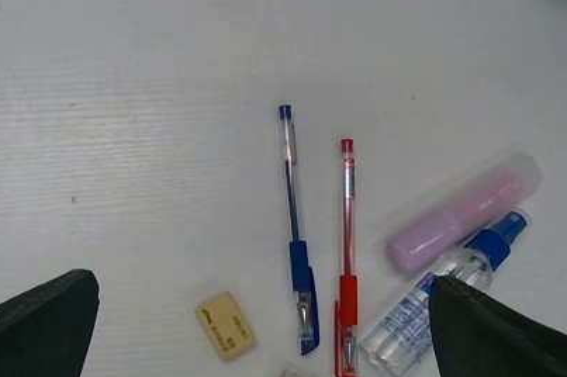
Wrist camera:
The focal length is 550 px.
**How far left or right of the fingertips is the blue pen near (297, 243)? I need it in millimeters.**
Right 15 millimeters.

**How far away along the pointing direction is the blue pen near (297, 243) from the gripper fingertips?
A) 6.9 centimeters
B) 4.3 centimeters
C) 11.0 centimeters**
C) 11.0 centimeters

